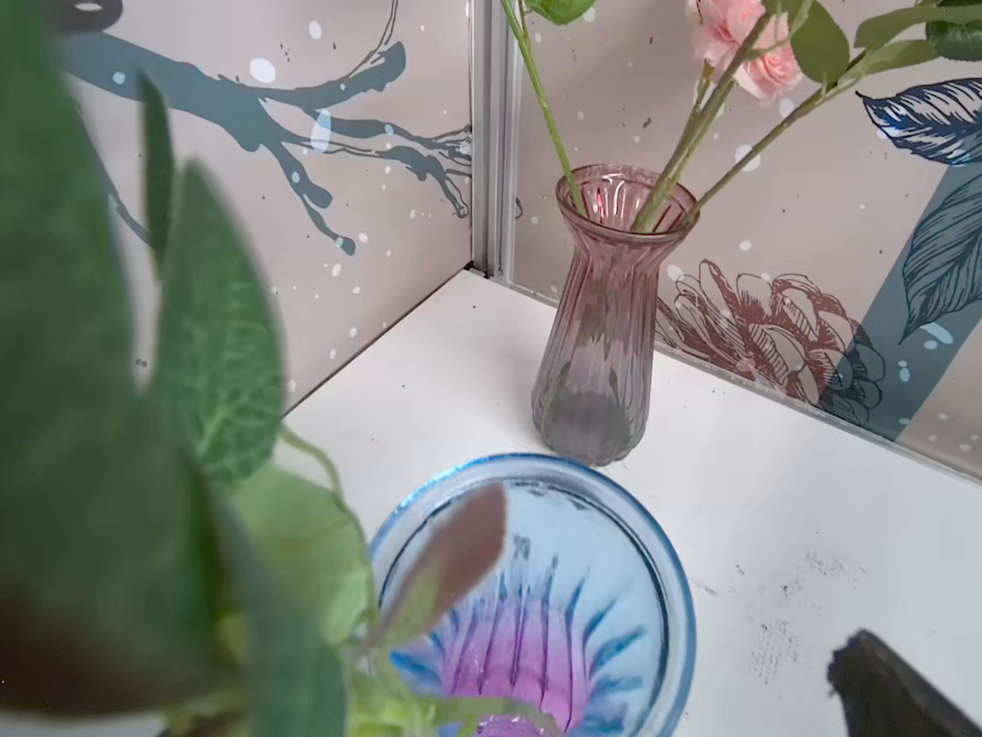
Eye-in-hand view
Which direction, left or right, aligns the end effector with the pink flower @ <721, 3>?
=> Right, judging by the image.
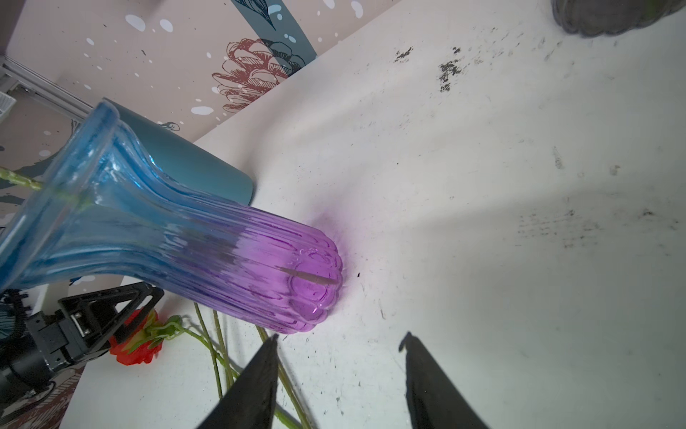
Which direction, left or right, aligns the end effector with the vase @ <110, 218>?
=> Left, judging by the image.
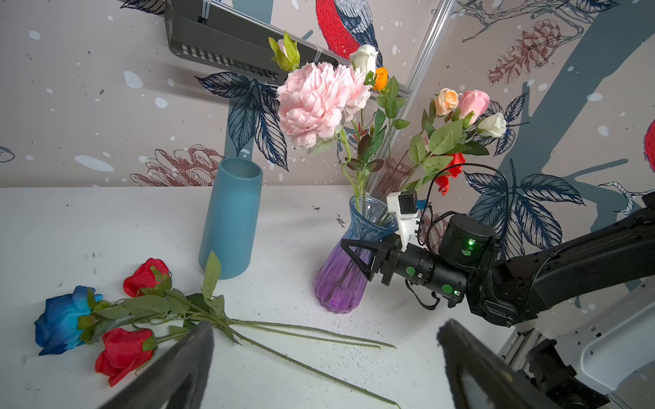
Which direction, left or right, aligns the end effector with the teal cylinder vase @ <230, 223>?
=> Left, judging by the image.
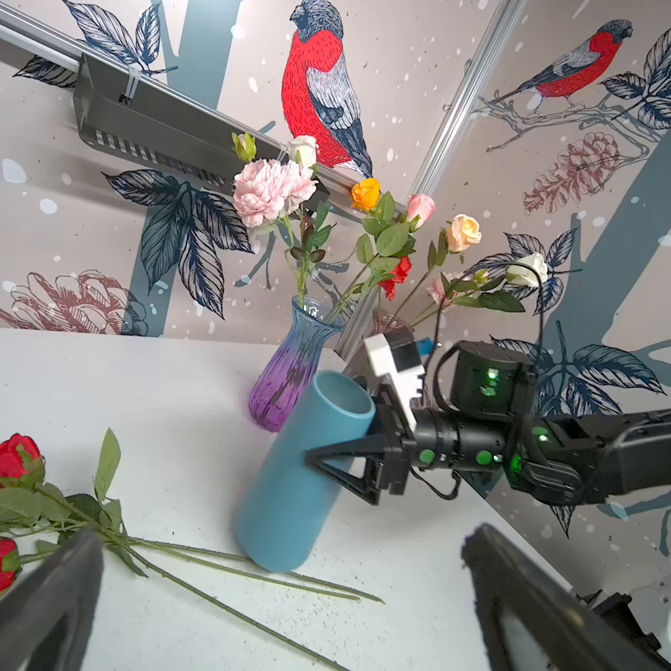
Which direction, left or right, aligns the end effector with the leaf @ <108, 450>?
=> Left, judging by the image.
